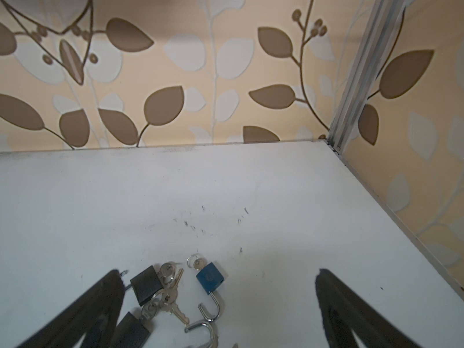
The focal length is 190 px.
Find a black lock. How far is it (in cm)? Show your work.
Location: (146, 284)
Edge pixels: (138, 274), (153, 295)
Size in the image = √((153 - 138)² + (295 - 274)²) = 26 px
Real size ≈ 3.0 cm
Distance = focal length × real size / size in the image = 190 × 3.0 / 26 = 21.9 cm
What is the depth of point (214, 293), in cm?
22.8
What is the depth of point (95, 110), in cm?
44.8
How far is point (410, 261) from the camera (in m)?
0.252
